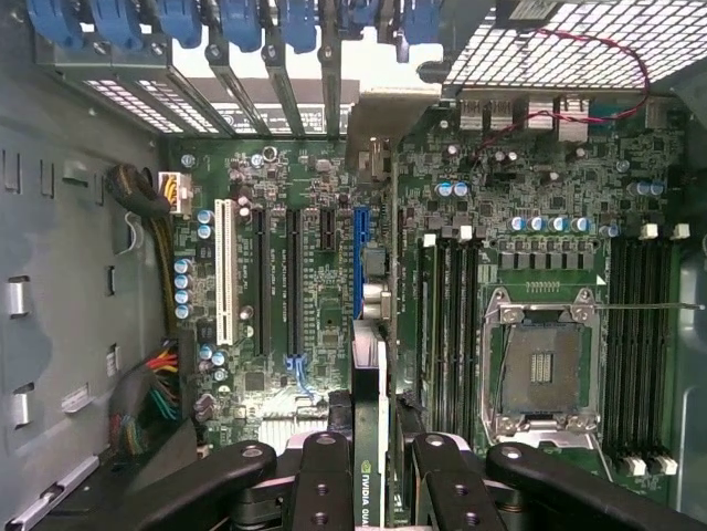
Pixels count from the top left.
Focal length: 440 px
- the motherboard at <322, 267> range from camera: 270 mm
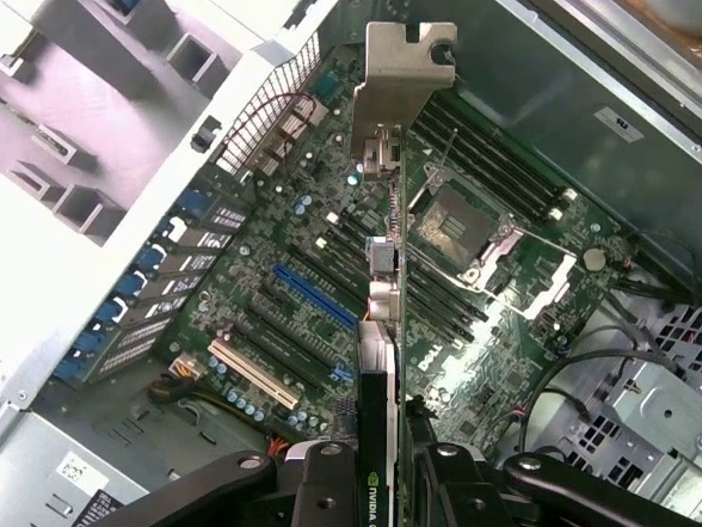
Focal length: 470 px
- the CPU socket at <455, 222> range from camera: 396 mm
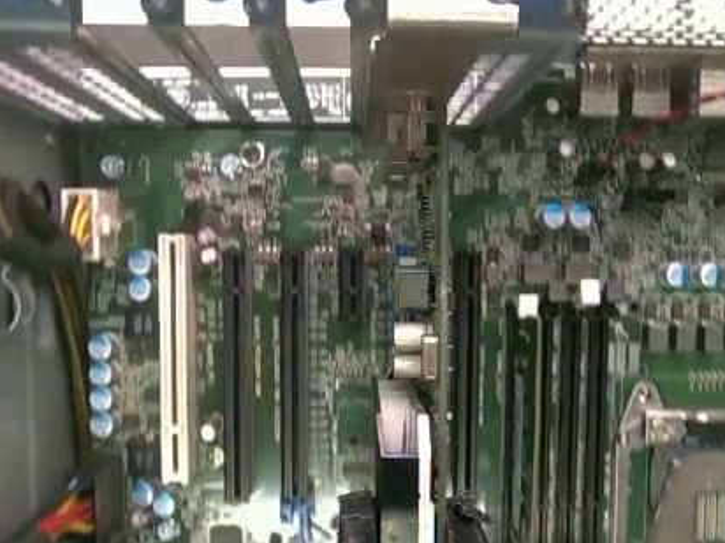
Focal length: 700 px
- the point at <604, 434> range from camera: 249 mm
